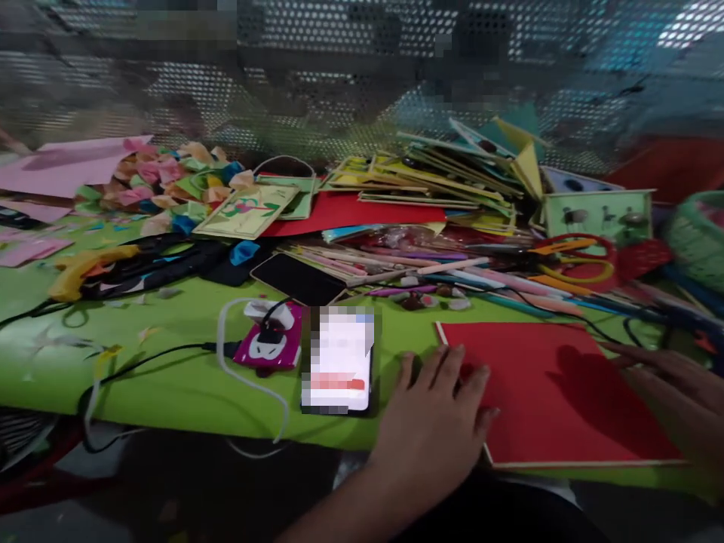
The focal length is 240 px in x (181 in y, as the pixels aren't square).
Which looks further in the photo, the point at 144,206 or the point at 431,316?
the point at 144,206

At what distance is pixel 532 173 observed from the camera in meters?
0.383

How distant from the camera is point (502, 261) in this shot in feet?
1.404

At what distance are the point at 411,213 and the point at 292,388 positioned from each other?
344 mm

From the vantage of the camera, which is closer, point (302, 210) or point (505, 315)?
point (505, 315)

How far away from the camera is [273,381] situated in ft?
0.839

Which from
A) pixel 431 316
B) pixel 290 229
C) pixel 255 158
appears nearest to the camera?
pixel 431 316

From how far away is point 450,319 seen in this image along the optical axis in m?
0.344

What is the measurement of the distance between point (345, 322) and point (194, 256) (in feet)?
0.975

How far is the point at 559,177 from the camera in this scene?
1.544 feet

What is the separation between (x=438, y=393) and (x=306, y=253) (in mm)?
316

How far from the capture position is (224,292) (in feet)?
1.127

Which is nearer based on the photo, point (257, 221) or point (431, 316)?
point (431, 316)

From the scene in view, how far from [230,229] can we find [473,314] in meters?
0.439

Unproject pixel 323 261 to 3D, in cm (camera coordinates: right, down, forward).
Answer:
(-6.7, -2.4, 39.8)

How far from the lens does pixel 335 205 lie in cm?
42.7

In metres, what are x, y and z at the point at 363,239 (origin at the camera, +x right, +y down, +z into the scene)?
(0.001, -0.072, 0.401)

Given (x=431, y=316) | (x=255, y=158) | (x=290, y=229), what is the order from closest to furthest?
(x=431, y=316) → (x=290, y=229) → (x=255, y=158)

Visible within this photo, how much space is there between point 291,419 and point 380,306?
19.6 cm

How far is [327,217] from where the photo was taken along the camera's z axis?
40.2 cm

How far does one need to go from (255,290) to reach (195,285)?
9.1cm

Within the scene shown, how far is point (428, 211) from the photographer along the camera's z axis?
377 millimetres

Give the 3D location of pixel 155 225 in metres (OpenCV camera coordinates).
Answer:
(-0.372, -0.111, 0.410)
